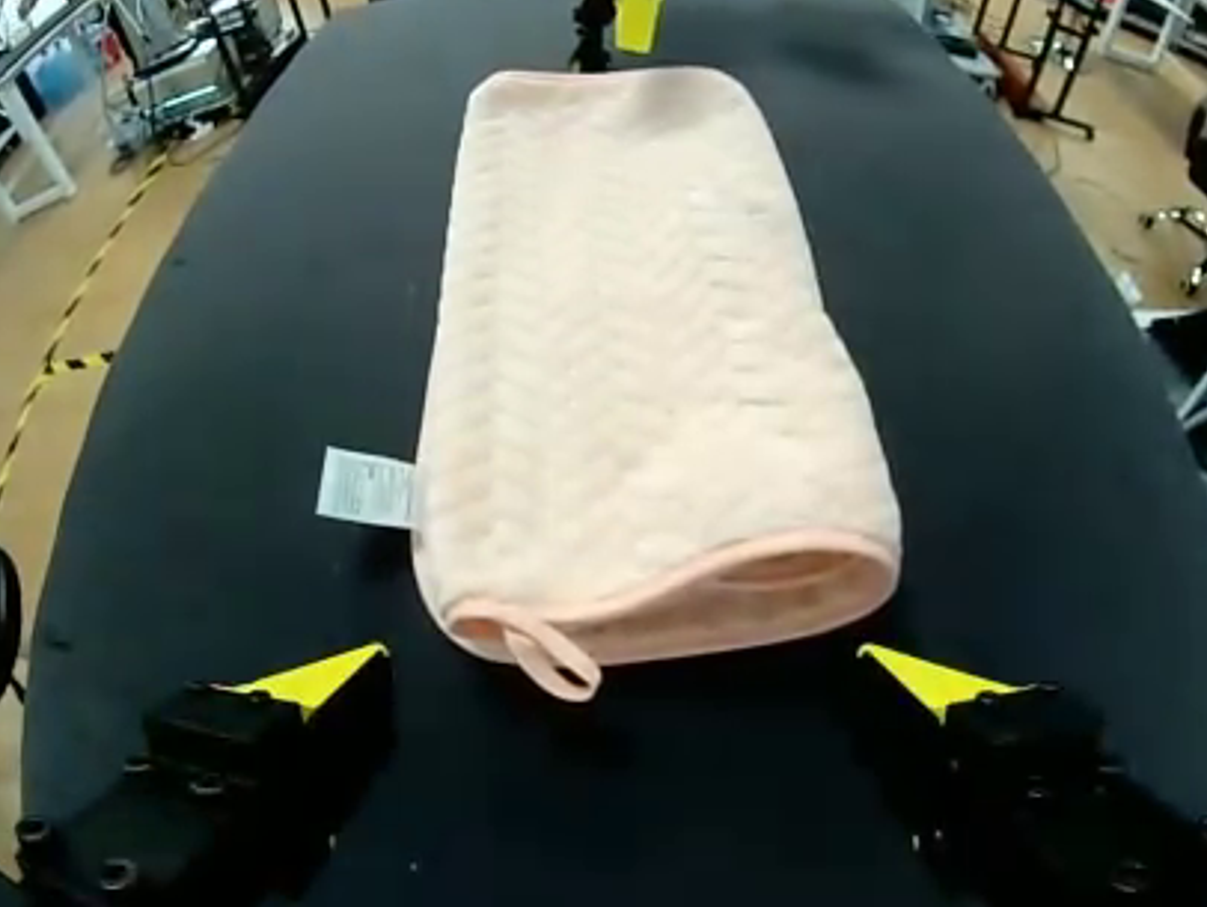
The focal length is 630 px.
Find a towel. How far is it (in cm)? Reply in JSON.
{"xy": [649, 337], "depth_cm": 25.7}
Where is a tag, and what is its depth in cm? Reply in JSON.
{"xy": [364, 489], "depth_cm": 24.1}
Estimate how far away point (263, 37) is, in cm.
171.8
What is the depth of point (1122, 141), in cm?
164.4
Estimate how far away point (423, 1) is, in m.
0.570
